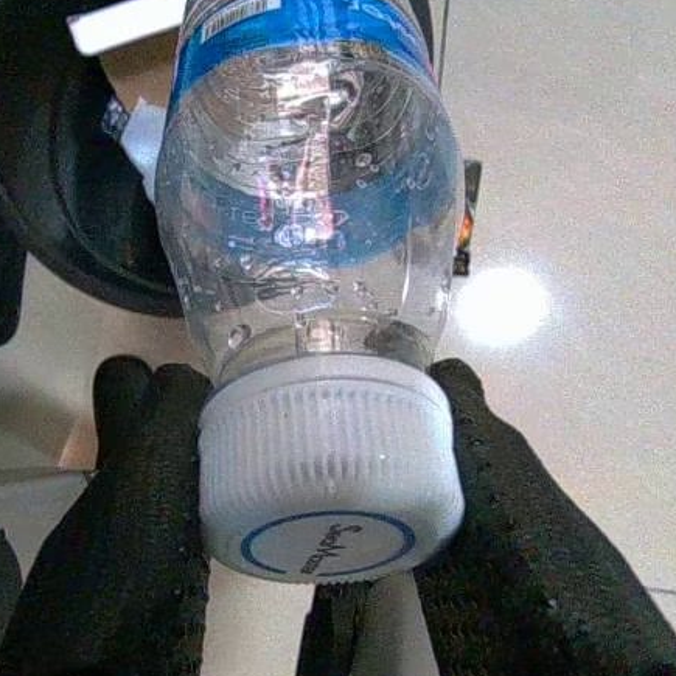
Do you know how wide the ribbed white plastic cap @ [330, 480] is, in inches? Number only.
1
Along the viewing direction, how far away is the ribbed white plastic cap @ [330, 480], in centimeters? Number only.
6
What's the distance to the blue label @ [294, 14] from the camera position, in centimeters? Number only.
11
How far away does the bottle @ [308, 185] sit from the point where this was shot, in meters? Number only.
0.10
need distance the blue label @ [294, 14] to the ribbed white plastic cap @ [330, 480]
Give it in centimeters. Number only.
8
